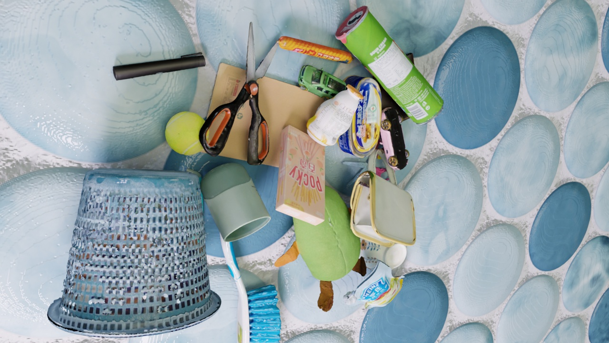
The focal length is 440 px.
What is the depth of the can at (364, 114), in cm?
80.8
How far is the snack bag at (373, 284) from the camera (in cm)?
89.6
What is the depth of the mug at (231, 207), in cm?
71.0
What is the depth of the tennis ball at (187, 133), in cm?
66.2
